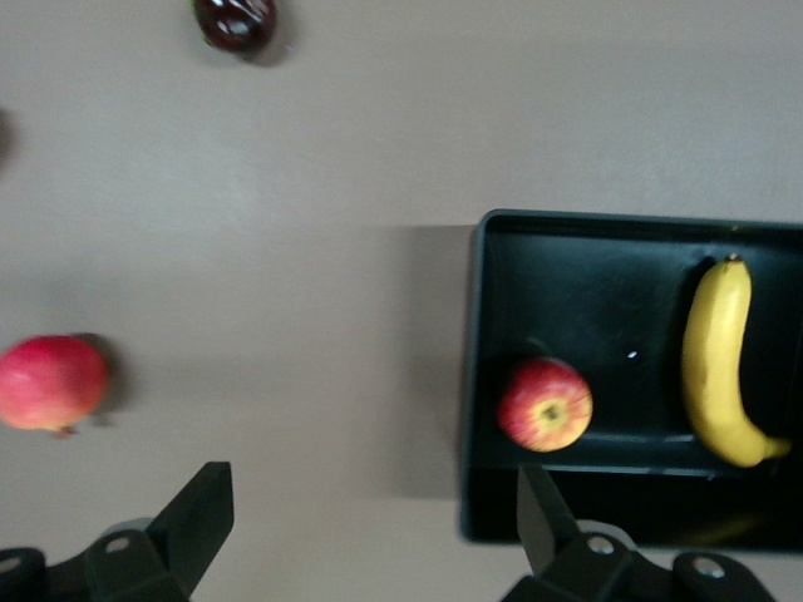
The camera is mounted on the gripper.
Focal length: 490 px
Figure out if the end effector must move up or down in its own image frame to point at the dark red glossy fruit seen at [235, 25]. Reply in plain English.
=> That's a move up.
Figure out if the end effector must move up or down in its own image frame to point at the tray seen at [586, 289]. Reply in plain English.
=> That's a move up.
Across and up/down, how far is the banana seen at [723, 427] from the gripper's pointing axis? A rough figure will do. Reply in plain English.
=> Move the gripper 28cm right and 6cm down.
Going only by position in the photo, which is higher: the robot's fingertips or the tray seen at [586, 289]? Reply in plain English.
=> The tray seen at [586, 289] is higher in the photo.
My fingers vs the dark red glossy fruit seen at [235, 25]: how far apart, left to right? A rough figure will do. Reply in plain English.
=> My estimate is 11cm left.
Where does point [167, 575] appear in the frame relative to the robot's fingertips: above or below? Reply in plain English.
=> In the frame, point [167, 575] is below the robot's fingertips.
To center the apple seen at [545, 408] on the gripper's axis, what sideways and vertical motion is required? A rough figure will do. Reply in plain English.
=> Move 12cm right and 3cm down.
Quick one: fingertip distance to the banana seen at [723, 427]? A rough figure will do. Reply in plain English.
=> The gap is 37cm.
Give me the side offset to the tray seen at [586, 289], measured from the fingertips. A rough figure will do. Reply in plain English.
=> Roughly 17cm right for the tray seen at [586, 289].
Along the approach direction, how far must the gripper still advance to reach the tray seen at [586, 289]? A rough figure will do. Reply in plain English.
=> Around 27cm to go.
